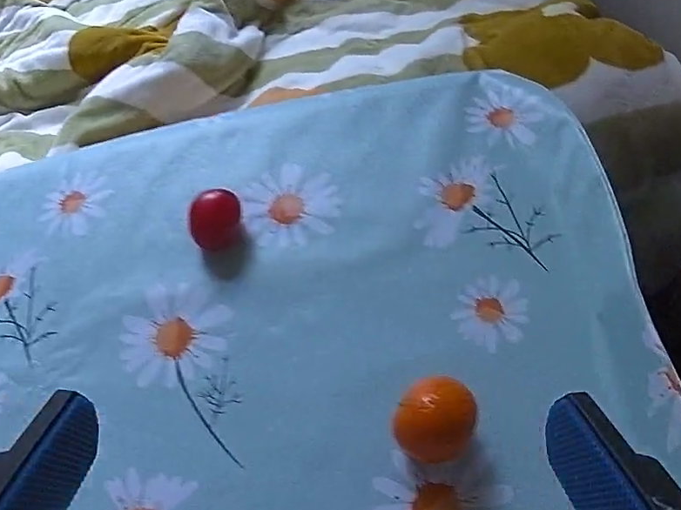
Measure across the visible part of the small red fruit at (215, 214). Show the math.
True size ≈ 3.4 cm
Opposite edges: (215, 189), (215, 251)
Size in pixels = 251 − 189 = 62 px
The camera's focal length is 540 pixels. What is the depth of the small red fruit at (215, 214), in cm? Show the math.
Depth = focal length × true size / size in pixels = 540 × 3.4 / 62 = 29.6 cm
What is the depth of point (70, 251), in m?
0.311
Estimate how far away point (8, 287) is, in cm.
30.1
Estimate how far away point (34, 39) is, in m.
0.738
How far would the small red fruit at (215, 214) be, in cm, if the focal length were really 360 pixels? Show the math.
Depth = focal length × true size / size in pixels = 360 × 3.4 / 62 = 19.7 cm
